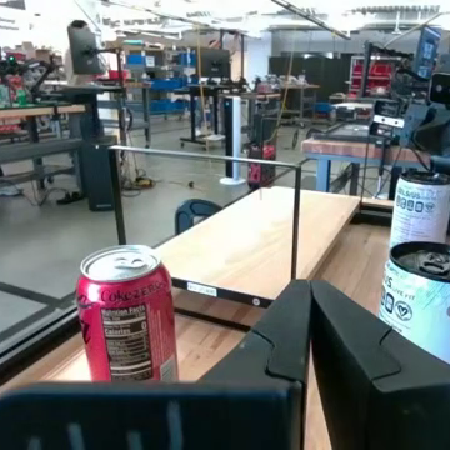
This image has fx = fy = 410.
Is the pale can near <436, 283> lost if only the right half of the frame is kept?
No.
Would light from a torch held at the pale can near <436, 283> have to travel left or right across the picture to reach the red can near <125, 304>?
Left.
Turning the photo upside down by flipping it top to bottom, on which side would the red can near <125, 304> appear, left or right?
Left.
